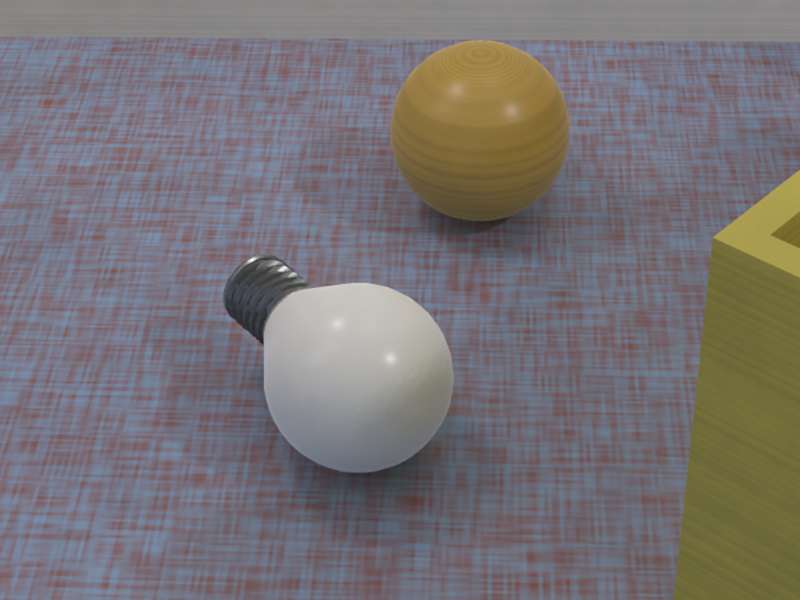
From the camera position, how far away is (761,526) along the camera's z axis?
0.43 meters

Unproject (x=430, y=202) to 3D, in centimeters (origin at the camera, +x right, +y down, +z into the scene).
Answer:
(1.1, -3.6, 67.2)

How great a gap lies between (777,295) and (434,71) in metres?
0.29

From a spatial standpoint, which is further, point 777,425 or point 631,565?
point 631,565

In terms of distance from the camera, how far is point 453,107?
0.65 m

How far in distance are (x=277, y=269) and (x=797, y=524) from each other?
23.5cm

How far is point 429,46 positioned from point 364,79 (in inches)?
1.52

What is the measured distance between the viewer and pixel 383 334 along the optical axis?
0.55 m

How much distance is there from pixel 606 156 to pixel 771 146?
66 millimetres

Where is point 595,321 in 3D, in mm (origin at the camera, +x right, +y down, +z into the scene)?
(69, 8, 642)

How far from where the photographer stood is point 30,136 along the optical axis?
0.74 metres

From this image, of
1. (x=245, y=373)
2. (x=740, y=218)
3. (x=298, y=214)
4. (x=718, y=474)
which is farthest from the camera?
(x=298, y=214)

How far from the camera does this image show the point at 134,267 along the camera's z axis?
26.44 inches

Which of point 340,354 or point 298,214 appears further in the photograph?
point 298,214

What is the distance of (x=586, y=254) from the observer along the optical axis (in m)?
0.67

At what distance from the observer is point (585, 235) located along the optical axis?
68.2 centimetres

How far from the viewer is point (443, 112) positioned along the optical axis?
64.9 centimetres

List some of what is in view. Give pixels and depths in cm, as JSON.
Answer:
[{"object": "bulb", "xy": [344, 365], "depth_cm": 54.5}]
